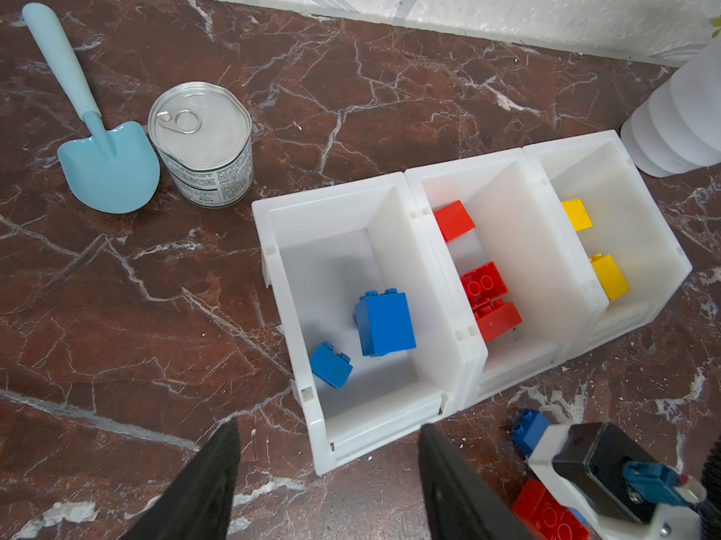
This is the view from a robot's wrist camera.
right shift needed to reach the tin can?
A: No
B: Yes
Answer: A
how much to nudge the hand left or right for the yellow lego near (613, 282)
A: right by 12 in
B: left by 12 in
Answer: A
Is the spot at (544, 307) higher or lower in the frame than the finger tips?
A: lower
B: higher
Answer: B
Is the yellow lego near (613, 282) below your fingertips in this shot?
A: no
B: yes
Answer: A
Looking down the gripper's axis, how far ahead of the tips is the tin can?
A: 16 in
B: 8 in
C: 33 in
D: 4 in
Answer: B
